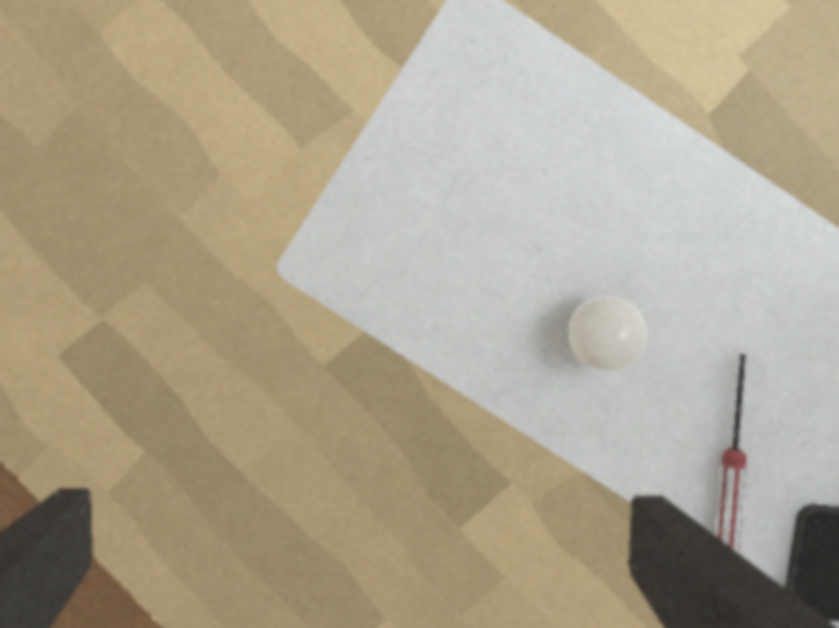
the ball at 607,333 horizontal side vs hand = right
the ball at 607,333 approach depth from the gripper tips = 30.2 centimetres
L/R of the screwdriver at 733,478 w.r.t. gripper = right
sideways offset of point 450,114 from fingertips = right by 5.2 centimetres
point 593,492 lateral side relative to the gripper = right
